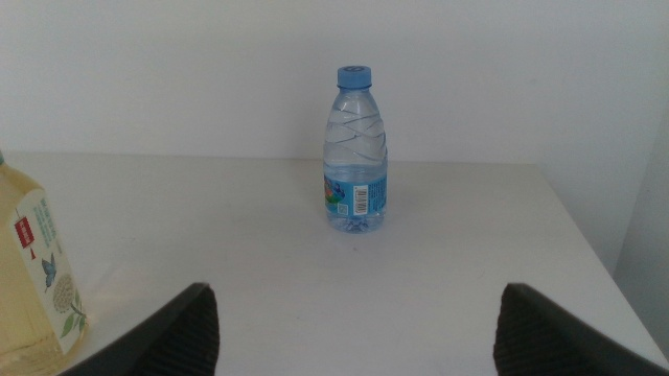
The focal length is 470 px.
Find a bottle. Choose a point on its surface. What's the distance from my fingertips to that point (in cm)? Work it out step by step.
Where the fingertips would meet: at (360, 313), depth ≈ 11.9 cm
Bottle: at (353, 147), depth ≈ 45.4 cm
Ahead = object depth − fingertip depth = 45.4 − 11.9 = 33.5 cm
Right of the fingertips ≈ 1.3 cm
Down from the fingertips ≈ -7.0 cm
Total distance = √(ahead² + right² + down²) = √(33.5² + 1.3² + (-7.0)²) = 34.2 cm
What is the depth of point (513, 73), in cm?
59.3
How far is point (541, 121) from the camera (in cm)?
61.8
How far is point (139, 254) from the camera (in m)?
0.466
